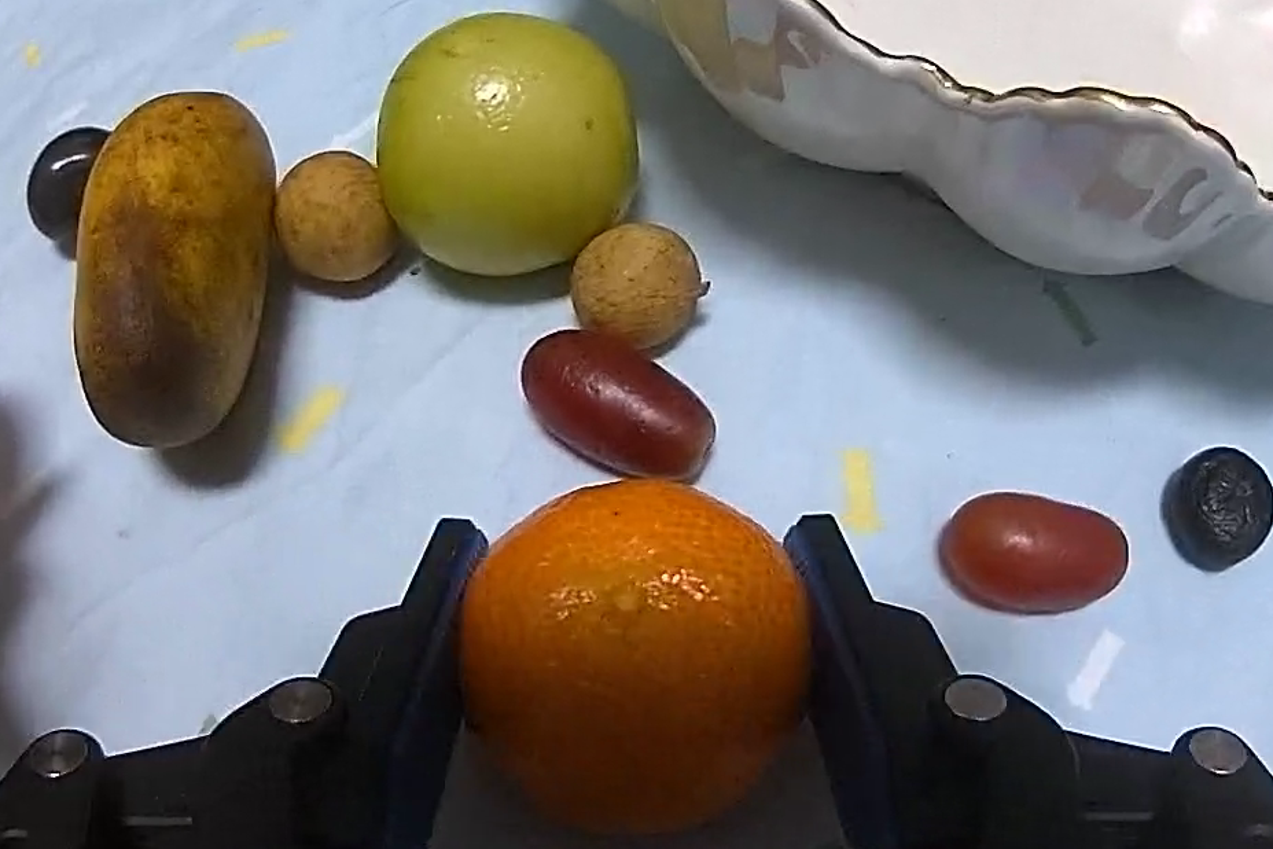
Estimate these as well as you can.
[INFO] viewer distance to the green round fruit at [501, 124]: 13.6cm.
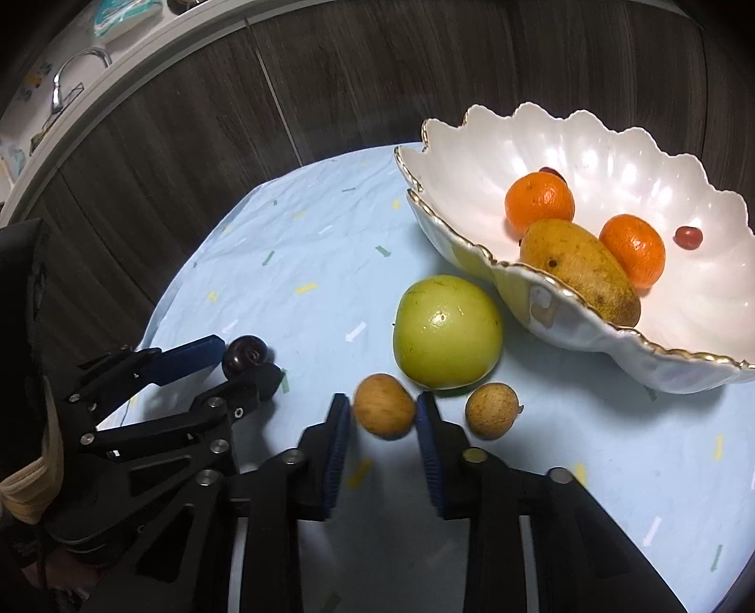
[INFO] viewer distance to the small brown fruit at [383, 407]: 10.7cm.
